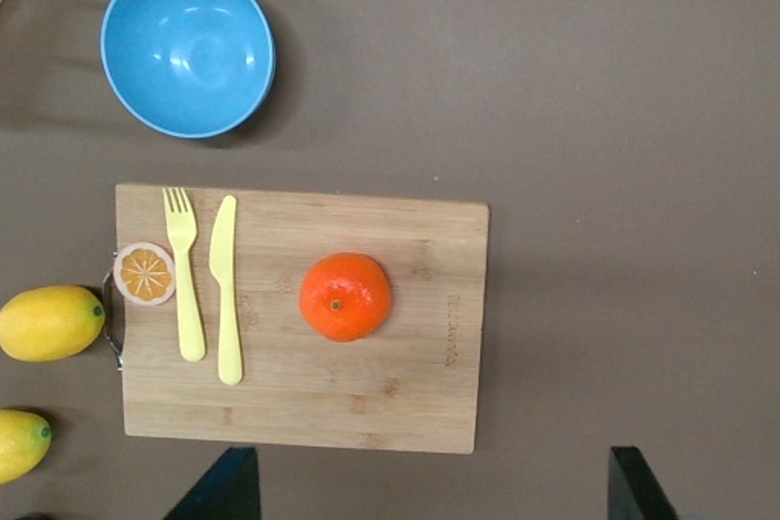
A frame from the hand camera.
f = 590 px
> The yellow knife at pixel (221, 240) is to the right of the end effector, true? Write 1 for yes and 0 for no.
0
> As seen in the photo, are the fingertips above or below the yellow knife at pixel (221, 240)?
below
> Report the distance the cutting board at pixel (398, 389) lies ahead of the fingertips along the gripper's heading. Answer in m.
0.381 m
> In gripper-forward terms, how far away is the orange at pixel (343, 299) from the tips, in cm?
31.6 cm
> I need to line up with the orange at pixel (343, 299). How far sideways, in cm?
left: 9.5 cm
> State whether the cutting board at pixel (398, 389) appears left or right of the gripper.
left
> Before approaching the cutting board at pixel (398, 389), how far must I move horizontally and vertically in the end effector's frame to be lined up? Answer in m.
left: 0.060 m, down: 0.115 m
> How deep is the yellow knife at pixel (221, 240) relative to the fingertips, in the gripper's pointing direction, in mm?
366 mm
